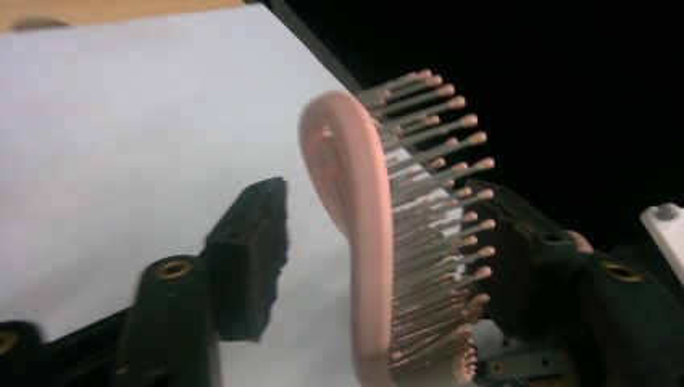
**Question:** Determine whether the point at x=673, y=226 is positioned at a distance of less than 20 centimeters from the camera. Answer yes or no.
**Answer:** yes

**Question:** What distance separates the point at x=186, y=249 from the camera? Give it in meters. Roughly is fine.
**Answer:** 0.26 meters

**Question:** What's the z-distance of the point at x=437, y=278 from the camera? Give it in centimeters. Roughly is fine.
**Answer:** 8 centimeters

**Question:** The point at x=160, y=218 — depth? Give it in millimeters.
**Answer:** 259 millimeters

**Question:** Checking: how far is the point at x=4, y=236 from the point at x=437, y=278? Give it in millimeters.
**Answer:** 258 millimeters

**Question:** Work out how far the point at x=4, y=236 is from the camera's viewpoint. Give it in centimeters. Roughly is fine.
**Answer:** 21 centimeters

